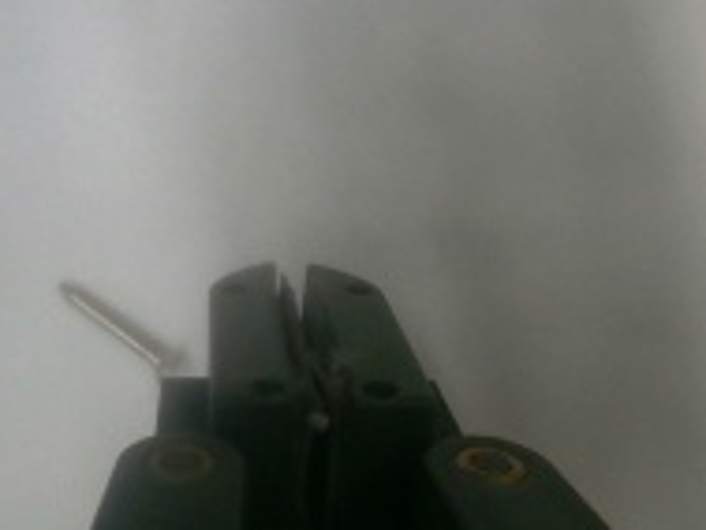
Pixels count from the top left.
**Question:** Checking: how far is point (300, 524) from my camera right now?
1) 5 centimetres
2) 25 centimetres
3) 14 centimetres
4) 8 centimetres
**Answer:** 4

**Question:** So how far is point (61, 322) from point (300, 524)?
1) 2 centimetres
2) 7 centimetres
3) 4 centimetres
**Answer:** 2

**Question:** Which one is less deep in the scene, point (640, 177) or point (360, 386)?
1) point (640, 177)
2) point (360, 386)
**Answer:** 2

